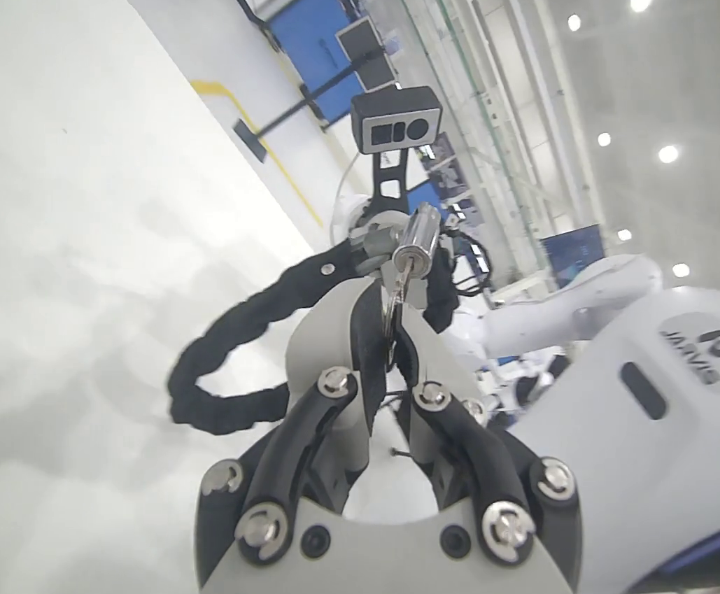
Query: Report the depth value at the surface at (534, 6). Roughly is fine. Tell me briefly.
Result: 3.74 meters.
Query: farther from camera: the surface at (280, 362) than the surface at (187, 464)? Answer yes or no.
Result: yes
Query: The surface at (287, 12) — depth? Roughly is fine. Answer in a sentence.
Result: Its depth is about 3.45 meters.
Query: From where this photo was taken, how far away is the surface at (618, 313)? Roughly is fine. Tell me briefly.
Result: 0.41 meters or so.
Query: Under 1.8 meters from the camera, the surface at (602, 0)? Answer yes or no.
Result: no
